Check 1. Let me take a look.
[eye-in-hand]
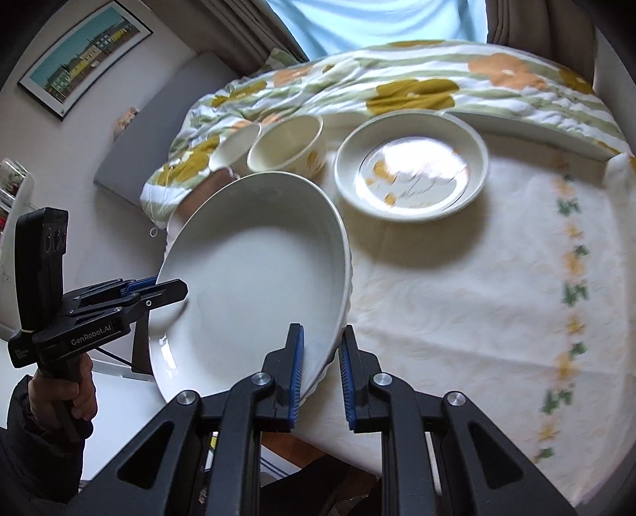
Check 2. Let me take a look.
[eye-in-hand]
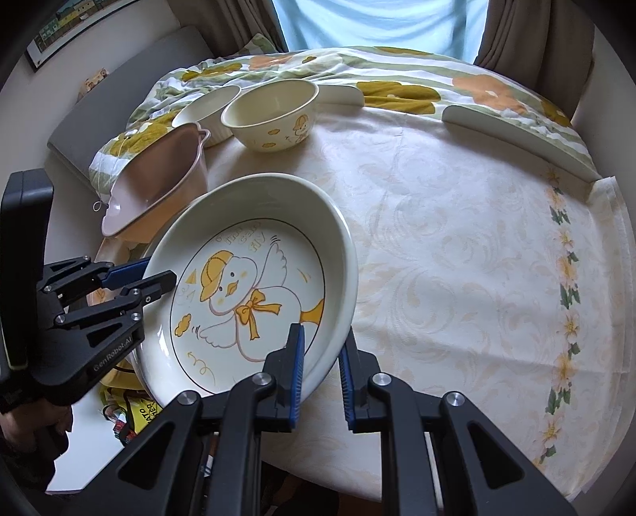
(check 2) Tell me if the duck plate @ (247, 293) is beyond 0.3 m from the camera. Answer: no
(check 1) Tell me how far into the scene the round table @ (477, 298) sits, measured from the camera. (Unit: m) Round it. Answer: 0.18 m
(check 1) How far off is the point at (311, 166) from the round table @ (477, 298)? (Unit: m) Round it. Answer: 0.24 m
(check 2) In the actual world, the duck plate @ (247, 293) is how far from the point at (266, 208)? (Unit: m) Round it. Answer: 0.06 m
